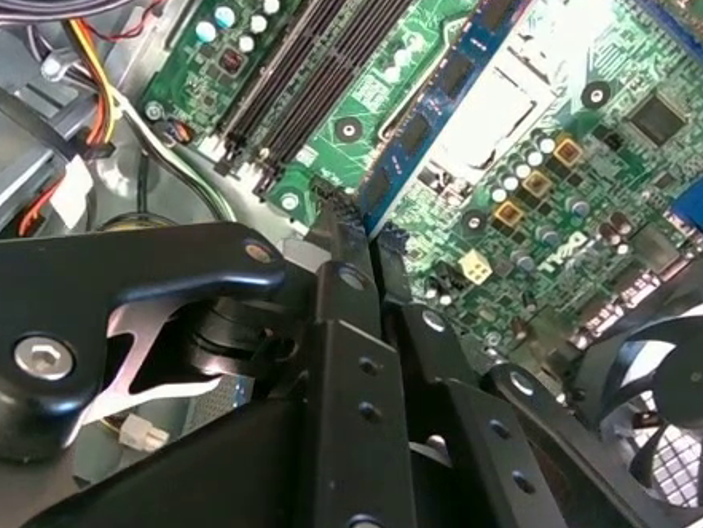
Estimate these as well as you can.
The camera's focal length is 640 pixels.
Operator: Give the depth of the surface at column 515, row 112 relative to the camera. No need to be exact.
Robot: 11 inches.
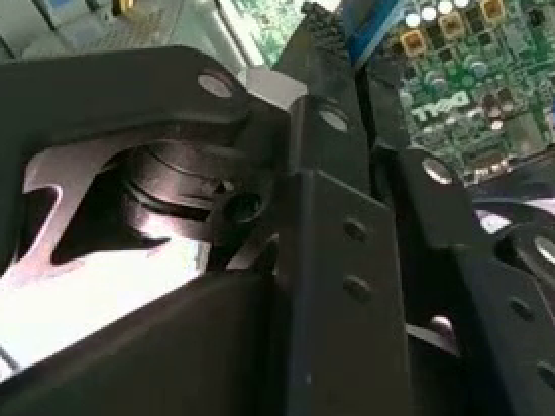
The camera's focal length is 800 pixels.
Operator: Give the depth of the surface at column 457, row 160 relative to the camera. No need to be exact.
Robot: 15 inches.
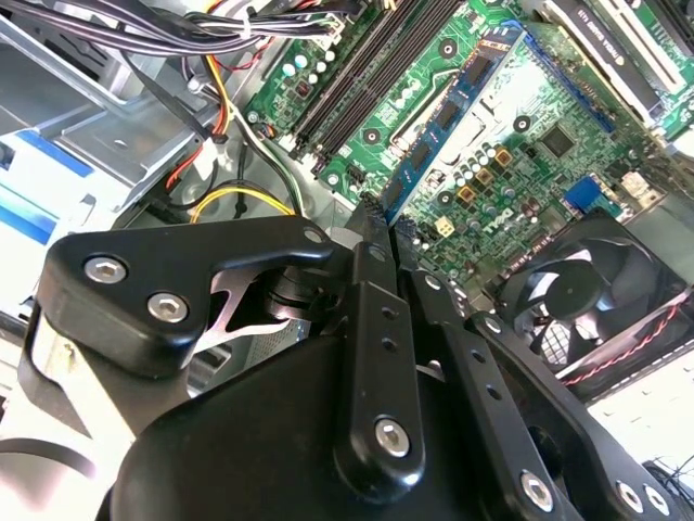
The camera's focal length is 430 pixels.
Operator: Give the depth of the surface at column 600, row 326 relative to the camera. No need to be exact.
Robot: 9 inches.
